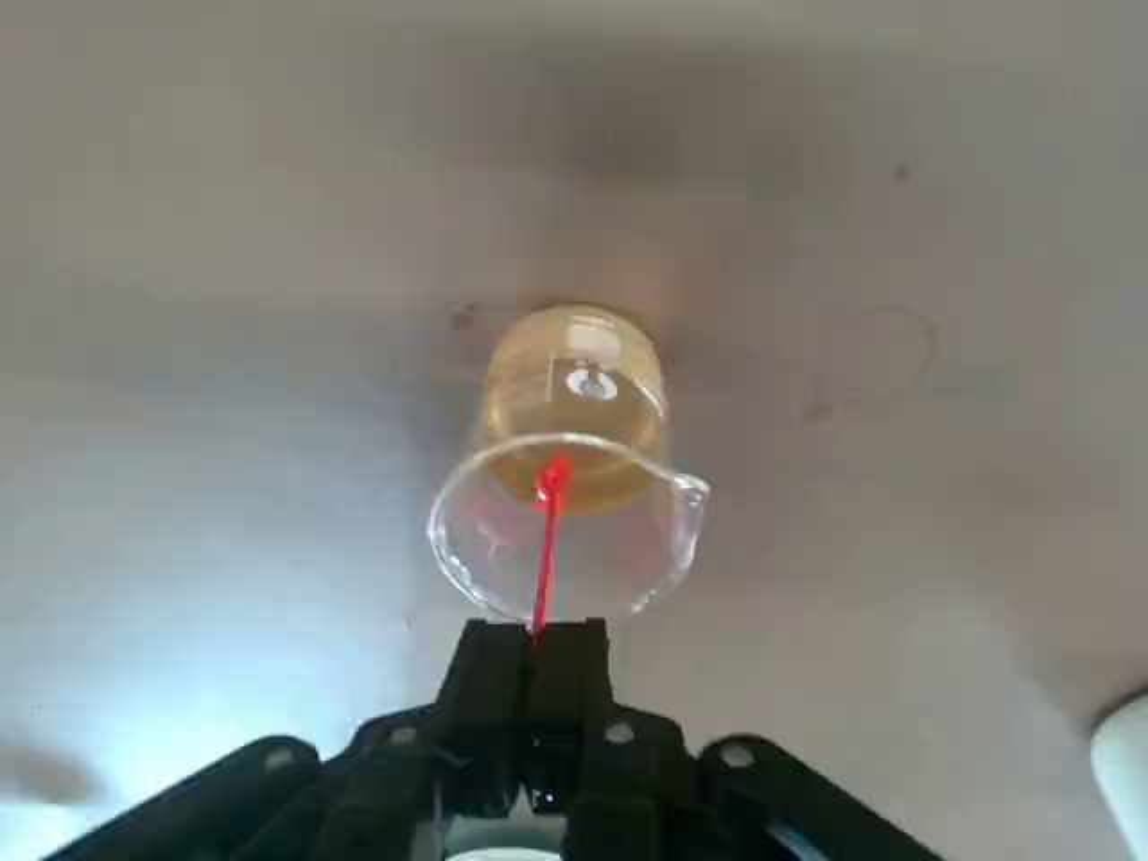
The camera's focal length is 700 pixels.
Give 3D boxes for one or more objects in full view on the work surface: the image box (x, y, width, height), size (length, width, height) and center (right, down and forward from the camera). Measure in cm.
clear glass beaker: [427, 305, 282, 316]; [7.4, 7.3, 9.1]; [0.0, 0.6, 24.4] cm

